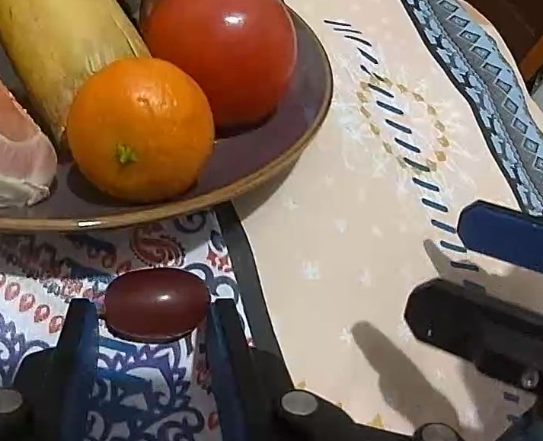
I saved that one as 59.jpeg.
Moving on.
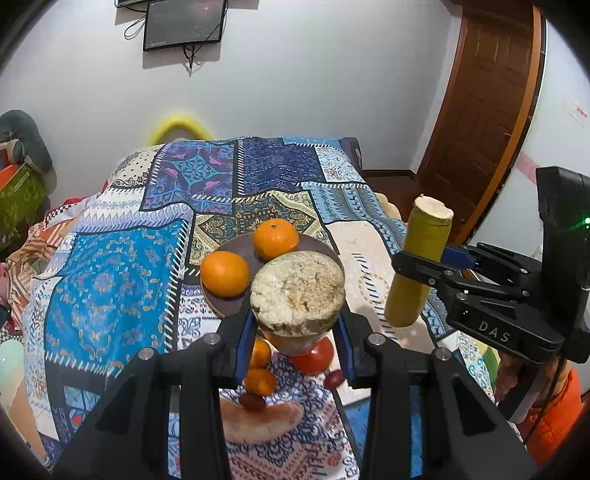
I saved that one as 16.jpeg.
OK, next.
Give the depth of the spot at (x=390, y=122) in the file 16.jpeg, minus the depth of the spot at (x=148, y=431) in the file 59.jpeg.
56.5 inches.
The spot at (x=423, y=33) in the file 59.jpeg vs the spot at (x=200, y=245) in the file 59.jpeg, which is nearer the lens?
The spot at (x=200, y=245) in the file 59.jpeg.
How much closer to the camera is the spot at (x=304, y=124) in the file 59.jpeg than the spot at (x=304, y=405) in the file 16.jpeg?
1.9 inches.
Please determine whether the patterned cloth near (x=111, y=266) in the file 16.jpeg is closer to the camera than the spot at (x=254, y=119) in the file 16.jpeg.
Yes.
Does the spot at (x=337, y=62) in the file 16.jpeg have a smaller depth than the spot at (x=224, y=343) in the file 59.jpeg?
No.
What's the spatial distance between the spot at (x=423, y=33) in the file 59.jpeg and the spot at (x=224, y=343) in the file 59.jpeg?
Approx. 9.4 inches.
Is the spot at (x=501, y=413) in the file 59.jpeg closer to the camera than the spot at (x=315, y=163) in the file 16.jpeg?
Yes.
